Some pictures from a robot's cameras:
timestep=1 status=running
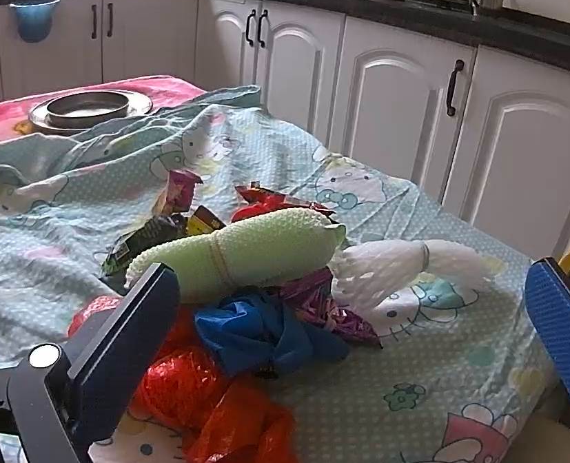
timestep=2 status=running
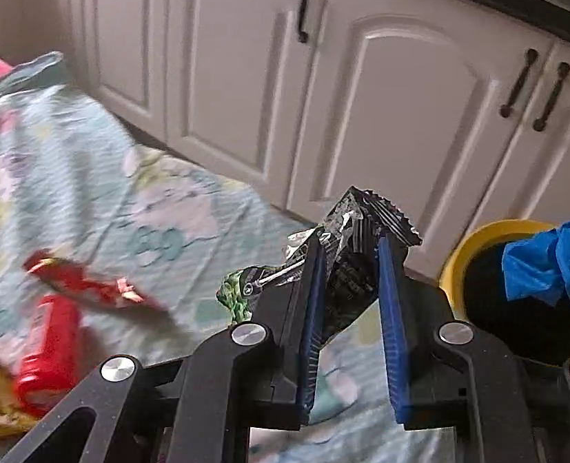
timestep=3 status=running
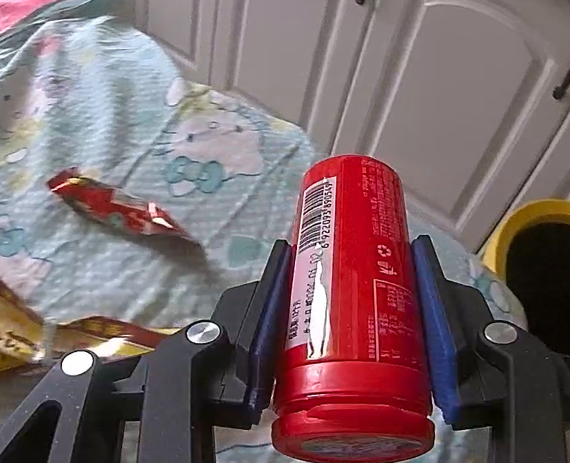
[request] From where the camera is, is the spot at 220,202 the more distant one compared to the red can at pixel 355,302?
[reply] Yes.
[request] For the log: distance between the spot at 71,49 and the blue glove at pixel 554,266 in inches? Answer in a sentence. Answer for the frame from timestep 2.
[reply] The 3D distance between the spot at 71,49 and the blue glove at pixel 554,266 comes to 56.3 inches.
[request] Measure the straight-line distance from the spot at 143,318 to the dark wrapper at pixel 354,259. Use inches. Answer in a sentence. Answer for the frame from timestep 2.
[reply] Taking depth into account, the spot at 143,318 and the dark wrapper at pixel 354,259 are 7.8 inches apart.
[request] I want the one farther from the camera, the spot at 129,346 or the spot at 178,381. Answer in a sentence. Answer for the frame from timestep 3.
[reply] In terms of distance to the camera, between the spot at 129,346 and the spot at 178,381 the larger belongs to the spot at 129,346.
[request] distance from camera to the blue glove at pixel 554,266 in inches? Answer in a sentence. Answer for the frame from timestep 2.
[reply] The blue glove at pixel 554,266 is at a depth of 7.4 inches.
